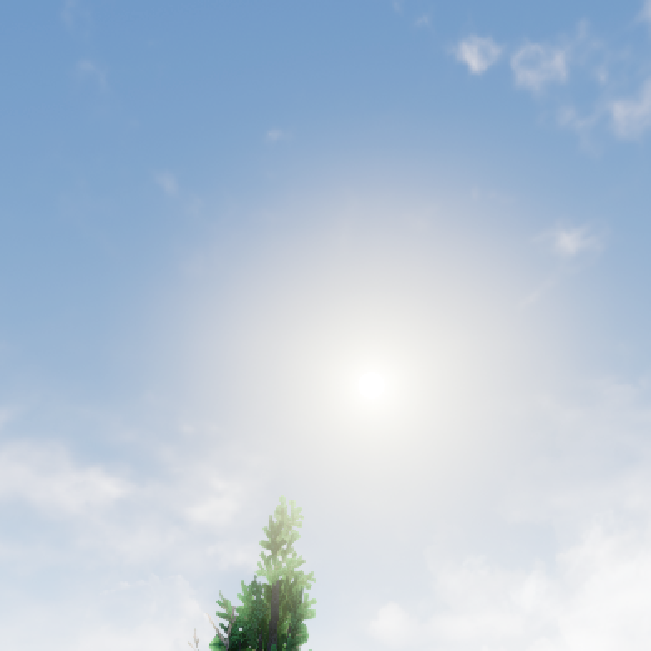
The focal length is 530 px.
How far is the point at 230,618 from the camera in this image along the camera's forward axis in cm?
324

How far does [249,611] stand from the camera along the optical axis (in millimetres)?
3146

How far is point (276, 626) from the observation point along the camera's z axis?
10.6 feet

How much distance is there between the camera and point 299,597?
346 centimetres

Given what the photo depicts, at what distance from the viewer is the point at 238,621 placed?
10.2 ft
